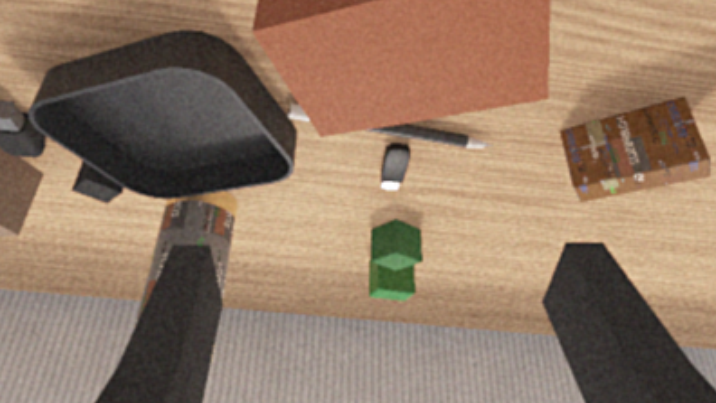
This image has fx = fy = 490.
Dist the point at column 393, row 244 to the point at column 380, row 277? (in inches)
2.9 inches
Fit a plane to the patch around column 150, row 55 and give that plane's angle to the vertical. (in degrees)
0°
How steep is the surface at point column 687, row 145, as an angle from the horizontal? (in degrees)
90°
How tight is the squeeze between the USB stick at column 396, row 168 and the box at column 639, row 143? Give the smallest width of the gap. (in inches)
3.6 inches
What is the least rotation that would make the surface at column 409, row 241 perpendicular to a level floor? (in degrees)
0°
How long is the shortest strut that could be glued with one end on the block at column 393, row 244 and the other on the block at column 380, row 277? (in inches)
1.3 inches
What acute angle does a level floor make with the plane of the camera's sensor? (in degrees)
63°
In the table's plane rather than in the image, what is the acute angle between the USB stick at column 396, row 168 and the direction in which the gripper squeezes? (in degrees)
89°
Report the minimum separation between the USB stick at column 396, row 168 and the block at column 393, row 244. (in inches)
2.5 inches
